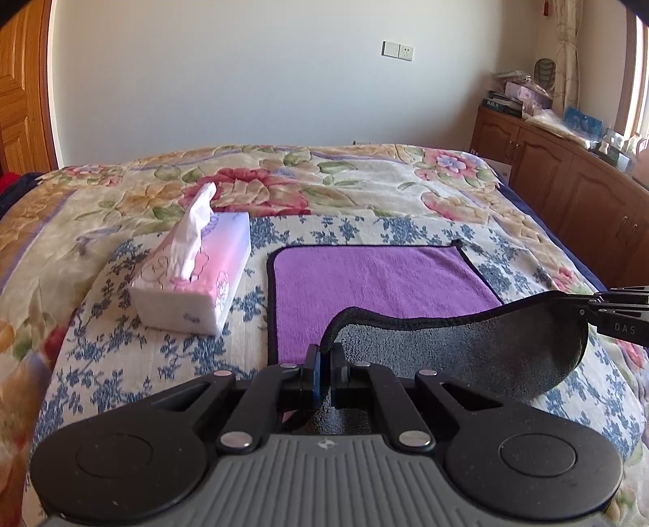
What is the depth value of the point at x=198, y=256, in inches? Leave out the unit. 10.3
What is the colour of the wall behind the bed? The wall behind the bed is white.
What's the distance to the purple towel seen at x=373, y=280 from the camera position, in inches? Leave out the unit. 13.5
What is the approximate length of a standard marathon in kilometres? About 42 kilometres
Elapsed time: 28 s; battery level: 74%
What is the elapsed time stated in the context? 28 seconds
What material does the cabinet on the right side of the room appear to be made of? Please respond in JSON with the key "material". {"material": "wood"}
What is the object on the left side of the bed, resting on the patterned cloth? It is a box of tissues with one tissue pulled partly out of the top.
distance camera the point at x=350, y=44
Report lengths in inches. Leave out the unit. 43.9
